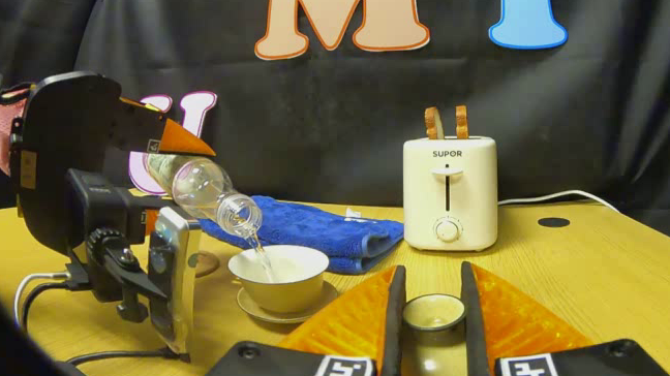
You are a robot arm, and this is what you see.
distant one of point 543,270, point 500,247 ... point 500,247
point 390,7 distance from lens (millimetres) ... 580
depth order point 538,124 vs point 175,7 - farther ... point 175,7
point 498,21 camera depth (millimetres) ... 513
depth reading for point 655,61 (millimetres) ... 366
